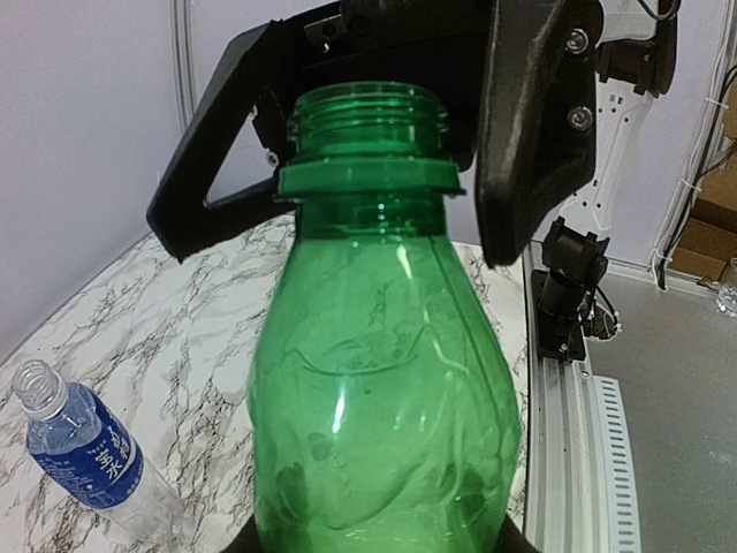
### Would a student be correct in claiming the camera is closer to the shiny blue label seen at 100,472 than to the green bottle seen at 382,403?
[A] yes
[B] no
B

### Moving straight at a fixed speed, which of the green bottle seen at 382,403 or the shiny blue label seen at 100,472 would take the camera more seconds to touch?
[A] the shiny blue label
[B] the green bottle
A

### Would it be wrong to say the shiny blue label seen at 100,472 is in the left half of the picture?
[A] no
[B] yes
A

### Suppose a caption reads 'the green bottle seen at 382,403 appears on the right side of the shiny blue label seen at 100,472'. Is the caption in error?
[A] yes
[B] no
B

